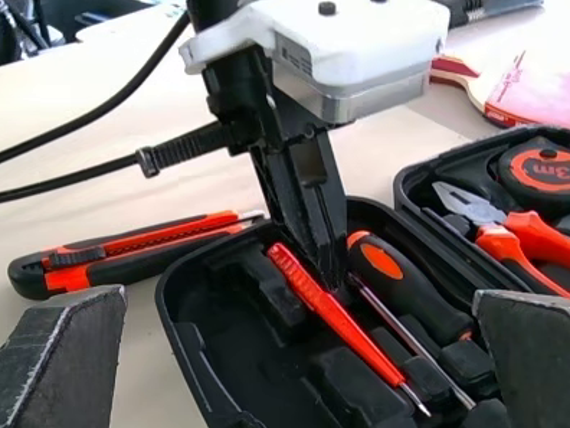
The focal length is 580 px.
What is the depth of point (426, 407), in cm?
22.1
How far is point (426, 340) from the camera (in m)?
0.245
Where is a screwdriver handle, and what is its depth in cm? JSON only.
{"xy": [393, 277], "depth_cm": 26.8}
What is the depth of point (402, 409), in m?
0.220
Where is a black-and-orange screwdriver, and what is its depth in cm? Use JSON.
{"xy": [323, 304], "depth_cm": 26.0}
